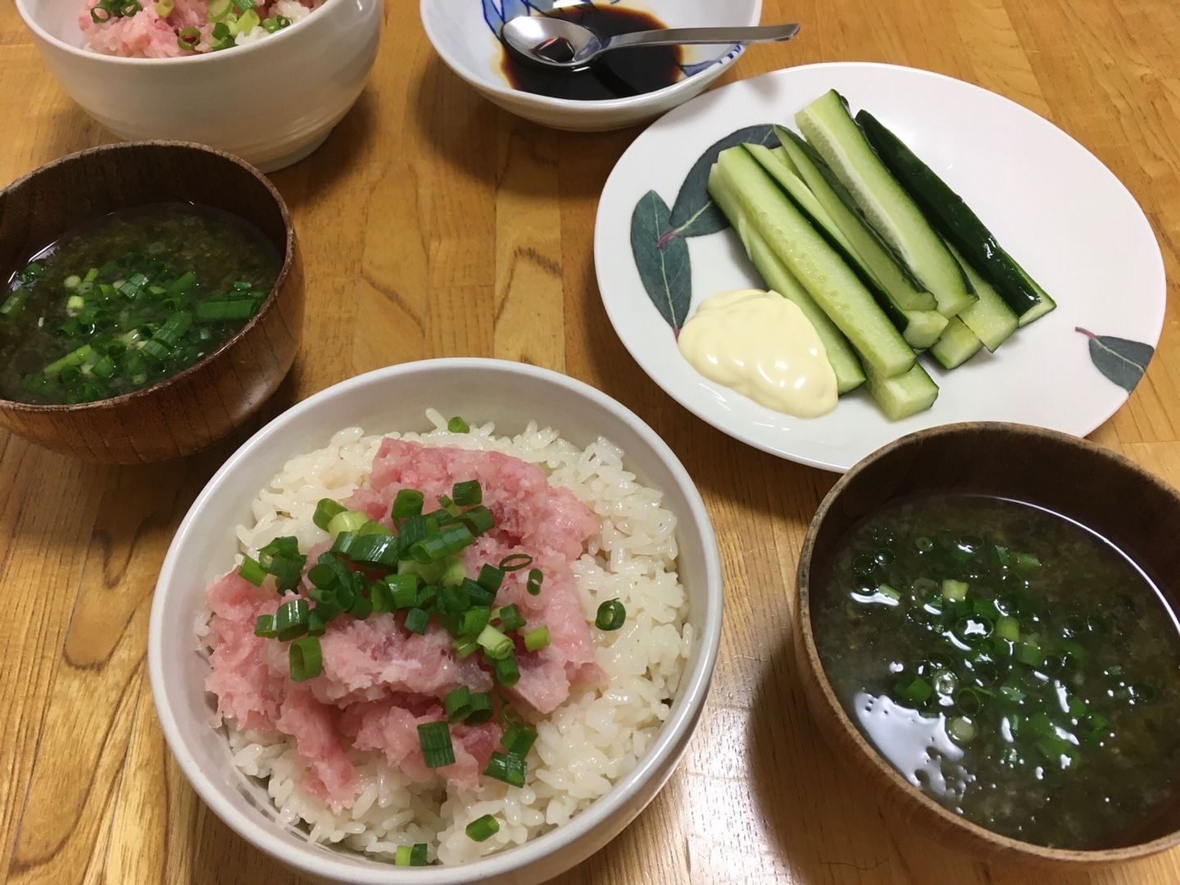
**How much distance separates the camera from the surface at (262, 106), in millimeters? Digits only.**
437

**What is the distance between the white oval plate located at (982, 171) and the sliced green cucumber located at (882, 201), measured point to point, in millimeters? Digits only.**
48

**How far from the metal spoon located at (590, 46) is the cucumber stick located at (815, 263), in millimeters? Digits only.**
156

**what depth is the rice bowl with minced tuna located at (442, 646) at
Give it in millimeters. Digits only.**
316

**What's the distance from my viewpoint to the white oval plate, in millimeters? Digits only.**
465

